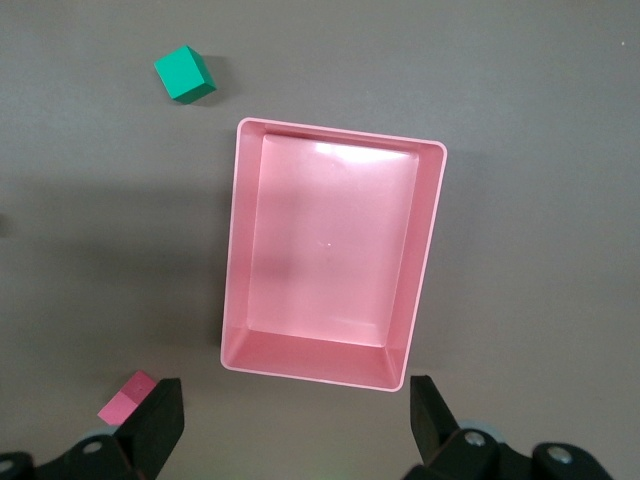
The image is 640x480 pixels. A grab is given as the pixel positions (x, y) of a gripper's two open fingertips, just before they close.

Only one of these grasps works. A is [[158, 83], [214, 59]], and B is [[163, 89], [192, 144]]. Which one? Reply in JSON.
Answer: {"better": "A", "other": "slips"}

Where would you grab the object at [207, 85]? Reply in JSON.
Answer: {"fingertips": [[163, 88], [215, 66]]}

